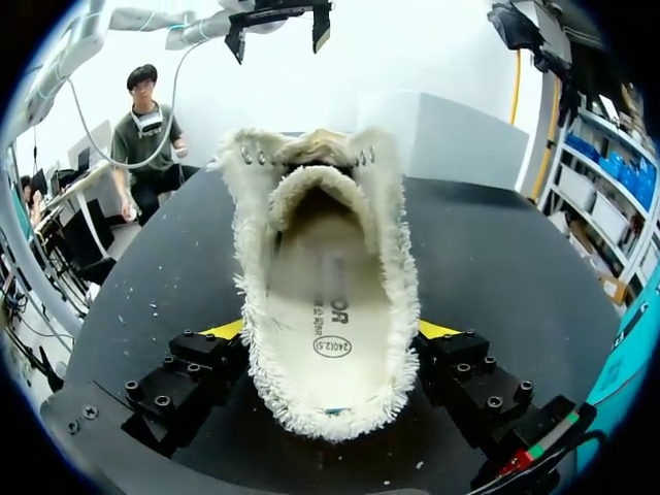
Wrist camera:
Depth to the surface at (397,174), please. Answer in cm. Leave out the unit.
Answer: 9.0
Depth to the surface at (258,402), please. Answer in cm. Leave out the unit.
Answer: 8.5
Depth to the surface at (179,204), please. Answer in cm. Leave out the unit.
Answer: 24.4
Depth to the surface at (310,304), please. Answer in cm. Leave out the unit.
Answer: 11.0
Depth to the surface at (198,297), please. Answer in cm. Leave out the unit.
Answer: 13.4
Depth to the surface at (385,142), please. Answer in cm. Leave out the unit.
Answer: 9.4
